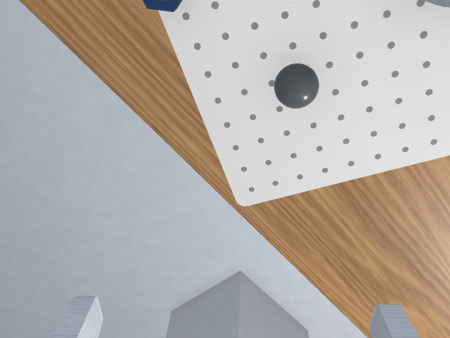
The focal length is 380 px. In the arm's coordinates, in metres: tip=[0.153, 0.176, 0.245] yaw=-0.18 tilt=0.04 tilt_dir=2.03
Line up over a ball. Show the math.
Ball: pixel (296, 86)
Where the gripper would land: (245, 58)
Error right in the image ≈ 0.043 m
Error up in the image ≈ -0.013 m
Image right, in the arm's axes = (cos(yaw), sin(yaw)) = (cos(-0.18), sin(-0.18)) = (0.984, -0.179)
Image up, in the arm's axes = (-sin(yaw), cos(yaw)) = (0.179, 0.984)
Move = error right × image right + error up × image up = 0.043 × (0.984, -0.179) + (-0.013) × (0.179, 0.984) = (0.040, -0.020) m
Goal = tip + move = (0.153, 0.176) + (0.040, -0.020) = (0.193, 0.156) m
Distance to move = √(0.040² + (-0.020)²) = 0.045 m
Lined up already (within 0.02 m)? 0.045 ≥ 0.02, so no
